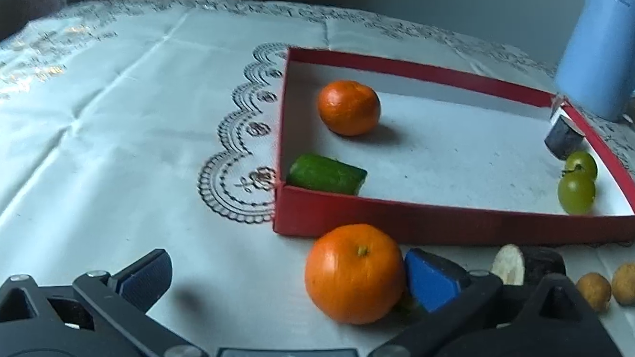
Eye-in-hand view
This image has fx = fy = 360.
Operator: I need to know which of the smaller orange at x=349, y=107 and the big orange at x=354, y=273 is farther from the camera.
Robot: The smaller orange is the farther one.
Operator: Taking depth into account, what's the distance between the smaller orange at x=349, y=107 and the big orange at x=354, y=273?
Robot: About 0.136 metres apart.
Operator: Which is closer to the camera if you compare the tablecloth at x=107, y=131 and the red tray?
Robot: It looks like the red tray is nearer.
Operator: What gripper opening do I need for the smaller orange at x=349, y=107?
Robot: Around 0.045 metres across.
